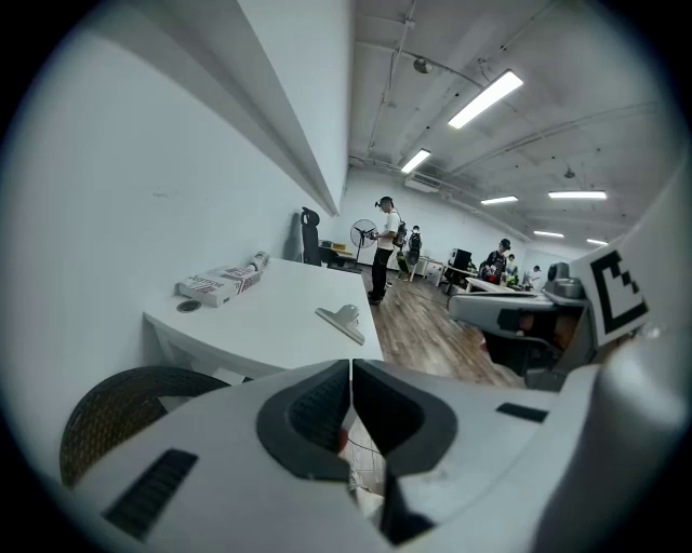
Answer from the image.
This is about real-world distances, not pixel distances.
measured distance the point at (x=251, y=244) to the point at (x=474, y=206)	20.3 feet.
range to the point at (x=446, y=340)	6.0 feet.
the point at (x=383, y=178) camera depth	14.6 feet.
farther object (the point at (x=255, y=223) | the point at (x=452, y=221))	The point at (x=452, y=221).
